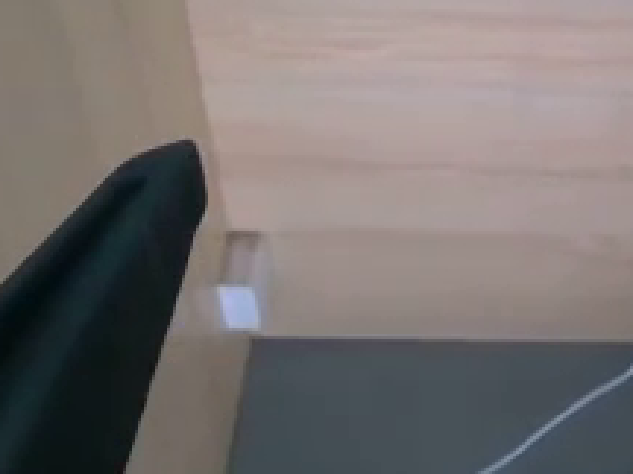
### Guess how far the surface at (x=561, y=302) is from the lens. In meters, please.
approximately 1.305 meters

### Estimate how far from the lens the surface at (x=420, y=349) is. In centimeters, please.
approximately 138.0 centimeters

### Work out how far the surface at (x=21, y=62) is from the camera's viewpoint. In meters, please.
approximately 0.629 meters

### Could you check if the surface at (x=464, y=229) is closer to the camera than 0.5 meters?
no

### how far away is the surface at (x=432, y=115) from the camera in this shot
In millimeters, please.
approximately 1085 millimeters

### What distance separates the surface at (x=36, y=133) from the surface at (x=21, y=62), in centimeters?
approximately 4.9 centimeters

